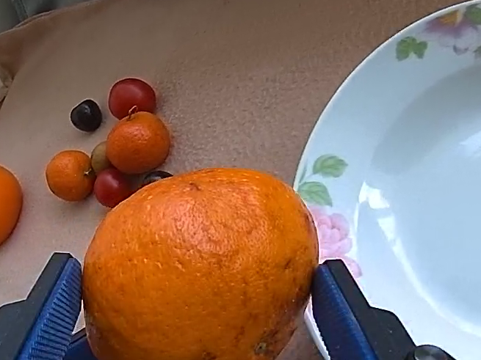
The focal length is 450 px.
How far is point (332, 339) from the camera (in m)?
0.097
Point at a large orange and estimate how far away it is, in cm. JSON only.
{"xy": [199, 267], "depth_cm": 10.2}
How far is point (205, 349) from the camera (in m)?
0.102
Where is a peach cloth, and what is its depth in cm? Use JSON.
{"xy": [244, 42], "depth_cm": 29.4}
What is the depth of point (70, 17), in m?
0.456
